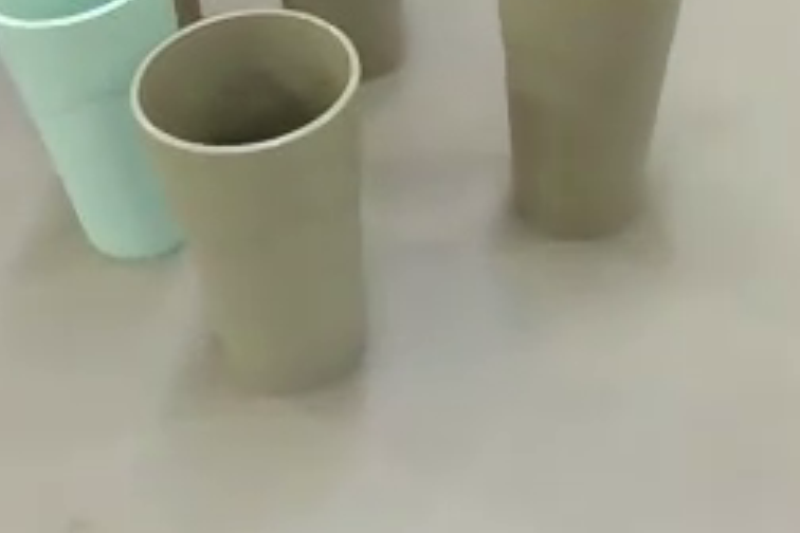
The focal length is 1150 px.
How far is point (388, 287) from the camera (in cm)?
56.8
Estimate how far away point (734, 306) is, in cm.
53.2
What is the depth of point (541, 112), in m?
0.51
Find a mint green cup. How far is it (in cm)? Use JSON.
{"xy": [71, 46], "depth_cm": 48.1}
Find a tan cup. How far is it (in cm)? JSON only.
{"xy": [592, 99], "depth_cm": 49.2}
